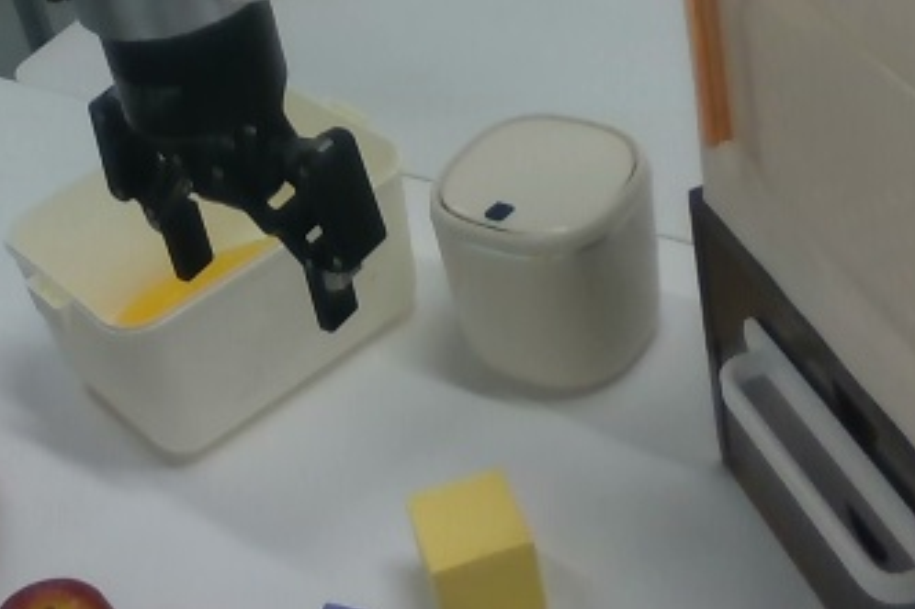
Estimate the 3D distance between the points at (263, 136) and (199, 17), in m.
0.071
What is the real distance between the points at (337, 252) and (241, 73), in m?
0.090
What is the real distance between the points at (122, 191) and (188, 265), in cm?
5.0
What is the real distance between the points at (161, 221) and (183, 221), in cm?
1.2
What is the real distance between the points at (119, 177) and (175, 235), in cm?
3.9
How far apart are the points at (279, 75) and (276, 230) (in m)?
0.069
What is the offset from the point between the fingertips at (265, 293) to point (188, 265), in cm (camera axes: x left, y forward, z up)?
3.8, 2.0, 1.1
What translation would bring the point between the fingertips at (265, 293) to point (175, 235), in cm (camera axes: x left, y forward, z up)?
4.4, 0.8, 2.7
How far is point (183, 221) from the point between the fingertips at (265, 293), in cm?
5.3
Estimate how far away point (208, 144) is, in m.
0.738
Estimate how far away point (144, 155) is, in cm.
81.2
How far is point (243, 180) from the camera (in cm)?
73.1
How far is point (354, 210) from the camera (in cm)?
71.6
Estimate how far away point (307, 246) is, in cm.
73.2
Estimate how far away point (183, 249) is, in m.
0.813
